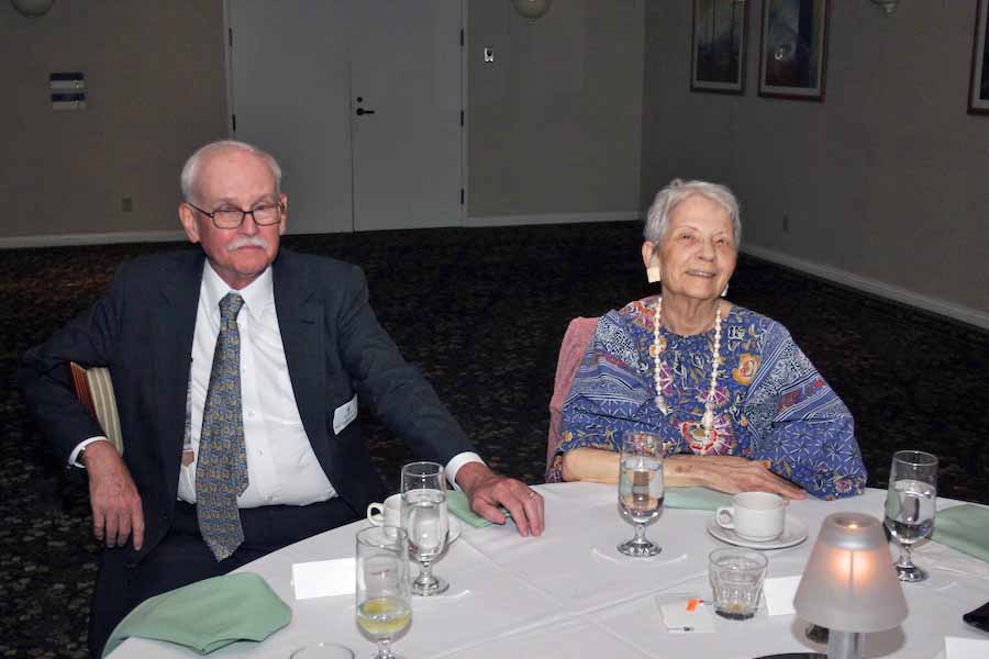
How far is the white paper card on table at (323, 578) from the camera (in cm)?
175.3
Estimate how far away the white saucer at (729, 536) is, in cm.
193.1
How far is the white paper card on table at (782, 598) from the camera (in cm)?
169.9
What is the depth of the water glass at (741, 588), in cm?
168.0
